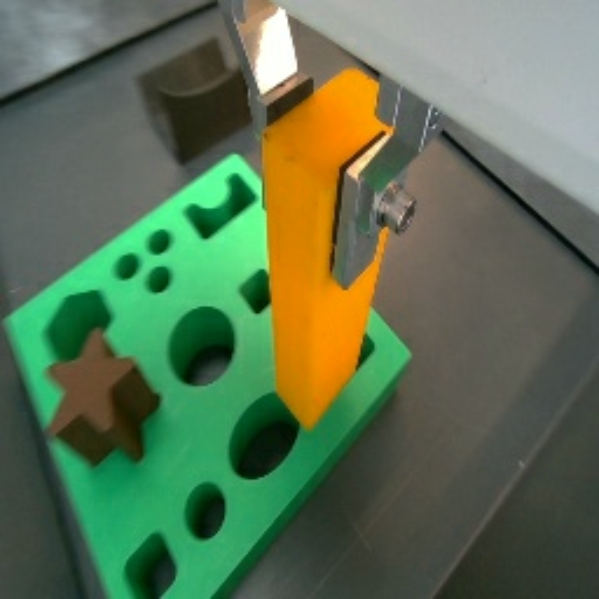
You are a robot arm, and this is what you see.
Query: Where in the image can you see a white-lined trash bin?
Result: White-lined trash bin not visible
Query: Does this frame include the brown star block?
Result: Yes
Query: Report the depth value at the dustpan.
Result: Not in view
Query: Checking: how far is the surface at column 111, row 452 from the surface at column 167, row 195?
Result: Roughly 24.1 cm
